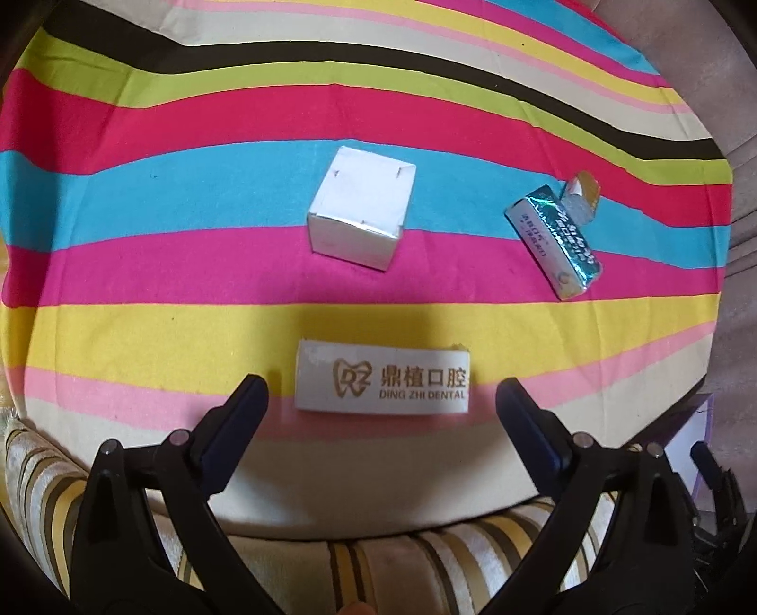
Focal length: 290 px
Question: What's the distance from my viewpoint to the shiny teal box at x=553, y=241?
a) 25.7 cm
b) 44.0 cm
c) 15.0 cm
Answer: c)

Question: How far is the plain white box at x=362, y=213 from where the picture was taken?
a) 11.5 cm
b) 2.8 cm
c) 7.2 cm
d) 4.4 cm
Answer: a)

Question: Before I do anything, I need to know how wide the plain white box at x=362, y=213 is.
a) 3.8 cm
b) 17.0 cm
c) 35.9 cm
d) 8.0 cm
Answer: a)

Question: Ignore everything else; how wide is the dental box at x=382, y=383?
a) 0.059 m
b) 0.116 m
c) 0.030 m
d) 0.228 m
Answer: c)

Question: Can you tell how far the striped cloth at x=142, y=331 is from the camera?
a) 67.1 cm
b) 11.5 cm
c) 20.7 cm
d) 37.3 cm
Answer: b)

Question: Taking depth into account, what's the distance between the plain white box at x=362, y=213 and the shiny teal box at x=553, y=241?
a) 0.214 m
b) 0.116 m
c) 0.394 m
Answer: b)

